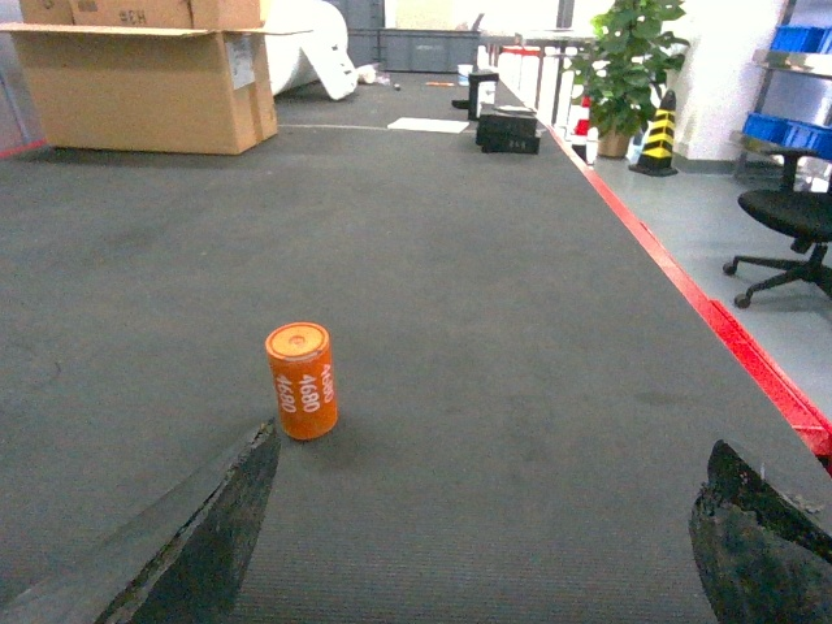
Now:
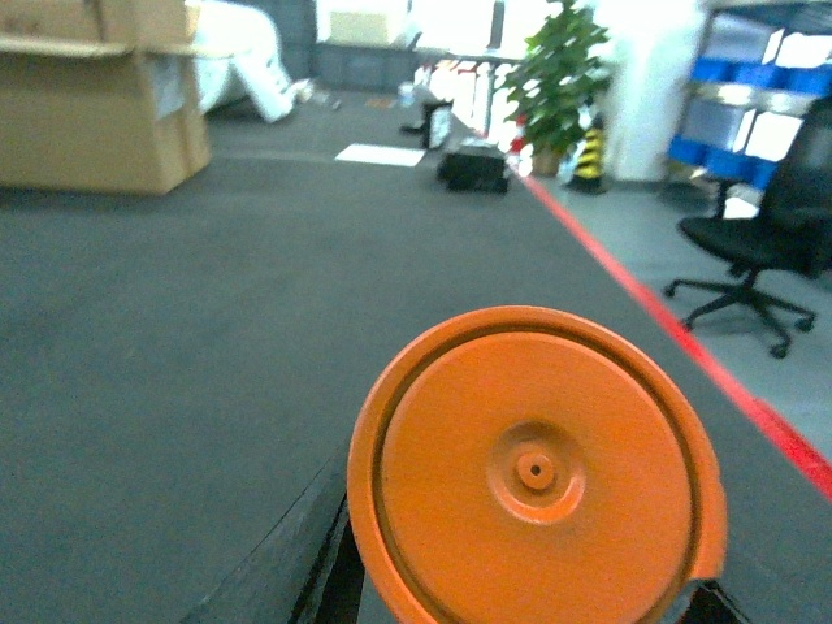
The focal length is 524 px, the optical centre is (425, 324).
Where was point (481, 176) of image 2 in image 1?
[514, 136]
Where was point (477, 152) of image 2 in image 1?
[511, 114]
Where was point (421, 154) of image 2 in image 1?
[468, 123]
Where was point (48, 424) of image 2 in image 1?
[144, 291]
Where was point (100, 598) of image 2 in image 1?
[174, 375]
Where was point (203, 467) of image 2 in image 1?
[246, 318]
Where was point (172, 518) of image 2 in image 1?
[222, 341]
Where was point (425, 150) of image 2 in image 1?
[472, 119]
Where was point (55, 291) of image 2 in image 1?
[150, 217]
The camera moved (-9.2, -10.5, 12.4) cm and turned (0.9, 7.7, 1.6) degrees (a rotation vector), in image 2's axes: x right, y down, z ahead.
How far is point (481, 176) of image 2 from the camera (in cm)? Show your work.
Same point in image 1: (514, 136)
Lens distortion: small
Without the rotation = (514, 136) rotated by (-0.9, -7.7, -1.6) degrees = (437, 146)
Shift in x = 437 - 481 = -44 px
Pixels from centre = 437 - 425 = 12 px
Depth = (focal length × move right - pixels from centre × move ahead) / shift = (524 × (-9.2) - 12 × 12.4) / (-44) = (-4820.8 - 148.8) / (-44) = -4969.6 / (-44) = 112.9 cm
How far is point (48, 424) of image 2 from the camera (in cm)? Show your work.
Same point in image 1: (144, 291)
Lens distortion: small
Without the rotation = (144, 291) rotated by (-0.9, -7.7, -1.6) degrees = (45, 306)
Shift in y = 306 - 424 = -118 px
Pixels from centre = 306 - 324 = -18 px
Depth = (focal length × move down - pixels from centre × move ahead) / shift = (524 × (-10.5) - (-18) × 12.4) / (-118) = (-5502 - (-223.2)) / (-118) = -5278.8 / (-118) = 44.7 cm
